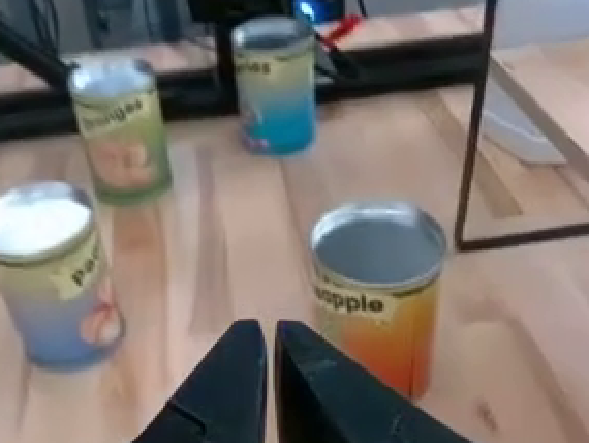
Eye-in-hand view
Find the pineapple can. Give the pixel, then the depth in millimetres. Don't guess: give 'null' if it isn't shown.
(x=381, y=297), 322mm
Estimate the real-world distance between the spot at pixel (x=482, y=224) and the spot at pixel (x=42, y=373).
Roughly 321mm
